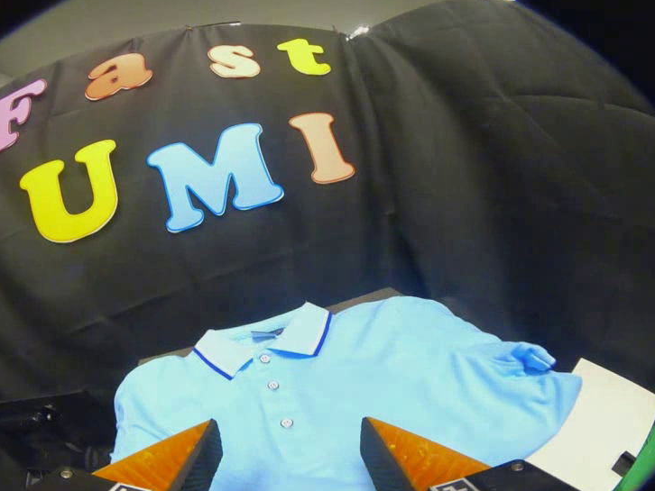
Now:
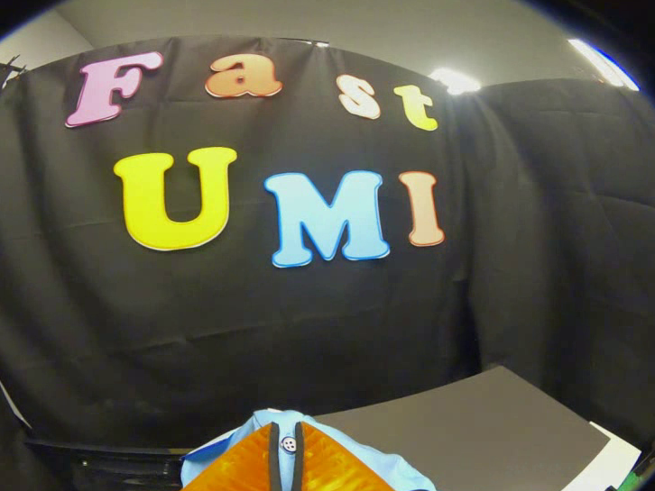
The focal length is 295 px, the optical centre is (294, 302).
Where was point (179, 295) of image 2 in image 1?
[91, 278]
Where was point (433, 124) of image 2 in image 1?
[325, 68]
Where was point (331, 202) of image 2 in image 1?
[212, 160]
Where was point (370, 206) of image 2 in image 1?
[253, 155]
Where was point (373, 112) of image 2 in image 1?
[252, 70]
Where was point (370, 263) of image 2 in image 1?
[266, 209]
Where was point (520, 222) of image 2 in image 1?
[437, 139]
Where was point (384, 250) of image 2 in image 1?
[278, 193]
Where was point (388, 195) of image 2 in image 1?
[274, 141]
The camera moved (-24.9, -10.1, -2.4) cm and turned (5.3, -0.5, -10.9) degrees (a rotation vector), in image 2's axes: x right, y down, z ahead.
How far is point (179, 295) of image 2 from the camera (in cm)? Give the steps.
In image 1: (91, 278)
Lens distortion: too large to triangulate
Depth by eye ≈ 74.0 cm
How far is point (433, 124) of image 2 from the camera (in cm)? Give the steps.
In image 1: (325, 68)
Lens distortion: too large to triangulate
Depth by eye ≈ 84.7 cm
